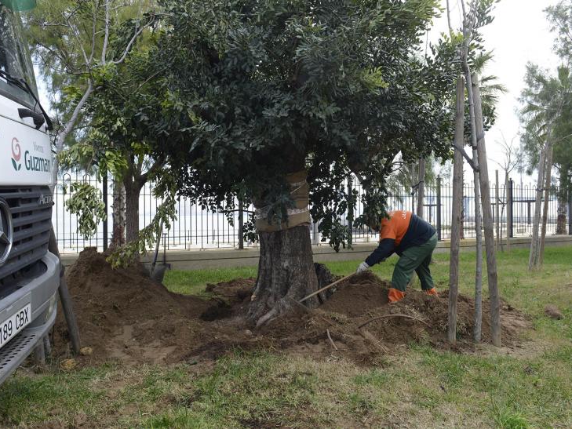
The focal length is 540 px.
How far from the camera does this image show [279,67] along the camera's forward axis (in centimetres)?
548

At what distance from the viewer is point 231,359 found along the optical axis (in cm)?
459

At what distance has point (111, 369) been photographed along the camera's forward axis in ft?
14.8

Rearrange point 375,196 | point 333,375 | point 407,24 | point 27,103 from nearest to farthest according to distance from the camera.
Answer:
point 27,103
point 333,375
point 407,24
point 375,196

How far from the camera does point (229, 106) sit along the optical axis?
5.19 metres

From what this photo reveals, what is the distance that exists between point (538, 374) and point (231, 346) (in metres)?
2.60

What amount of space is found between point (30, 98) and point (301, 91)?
2.31 m

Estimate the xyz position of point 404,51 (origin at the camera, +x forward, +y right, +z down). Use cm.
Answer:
(550, 121, -166)

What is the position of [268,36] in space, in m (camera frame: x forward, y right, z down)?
(5.17, -0.17, -1.71)

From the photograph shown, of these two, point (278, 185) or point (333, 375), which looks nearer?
point (333, 375)

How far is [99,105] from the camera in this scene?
5.39 meters

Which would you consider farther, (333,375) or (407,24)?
(407,24)

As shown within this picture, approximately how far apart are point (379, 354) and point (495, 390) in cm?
104

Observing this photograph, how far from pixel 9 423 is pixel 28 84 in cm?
226

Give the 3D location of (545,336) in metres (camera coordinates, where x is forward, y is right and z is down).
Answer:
(5.61, 2.70, 1.27)

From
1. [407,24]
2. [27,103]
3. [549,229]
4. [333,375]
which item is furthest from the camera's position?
[549,229]

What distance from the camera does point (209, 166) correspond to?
5282 mm

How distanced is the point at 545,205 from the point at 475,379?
7.81 m

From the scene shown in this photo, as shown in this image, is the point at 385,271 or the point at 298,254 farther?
the point at 385,271

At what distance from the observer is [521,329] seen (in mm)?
5876

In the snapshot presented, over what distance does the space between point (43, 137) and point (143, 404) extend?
6.51 ft

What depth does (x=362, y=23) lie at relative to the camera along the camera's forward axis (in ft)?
14.6

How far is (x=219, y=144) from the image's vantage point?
4.83 metres
